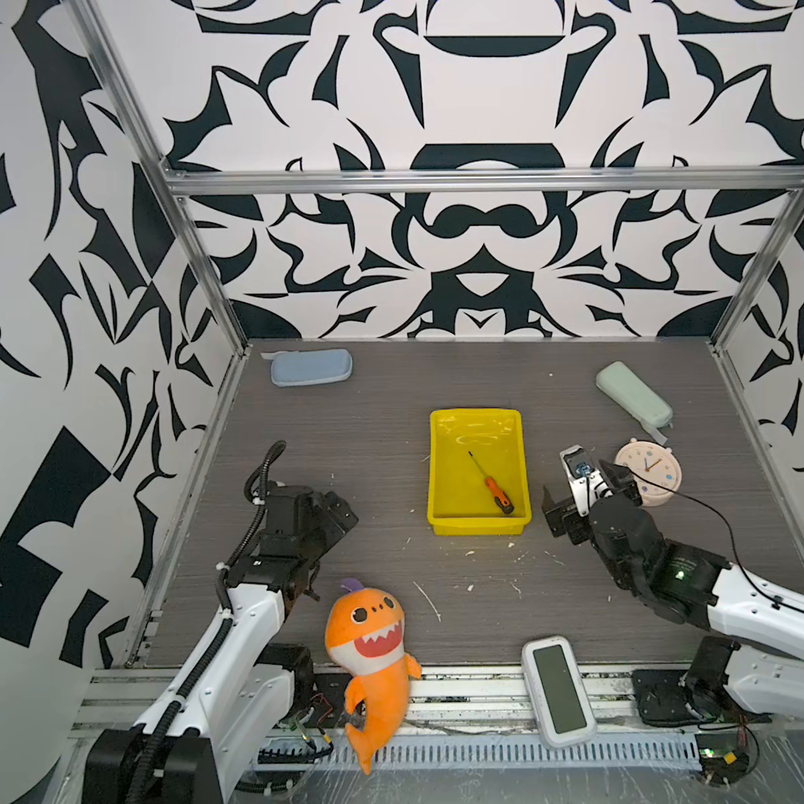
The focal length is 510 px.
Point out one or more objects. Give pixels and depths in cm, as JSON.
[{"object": "orange shark plush toy", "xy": [364, 628], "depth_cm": 74.5}]
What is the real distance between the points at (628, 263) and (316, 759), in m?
1.07
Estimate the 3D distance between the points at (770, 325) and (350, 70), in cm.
97.0
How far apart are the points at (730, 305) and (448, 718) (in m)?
1.05
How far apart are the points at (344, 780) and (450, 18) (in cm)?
111.2
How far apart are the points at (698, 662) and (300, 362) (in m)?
0.94
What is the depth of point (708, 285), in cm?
115.9
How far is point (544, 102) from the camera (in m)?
0.87
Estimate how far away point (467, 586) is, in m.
0.86
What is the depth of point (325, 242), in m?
1.07
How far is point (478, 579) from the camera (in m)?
0.88
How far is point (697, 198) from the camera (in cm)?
100.5
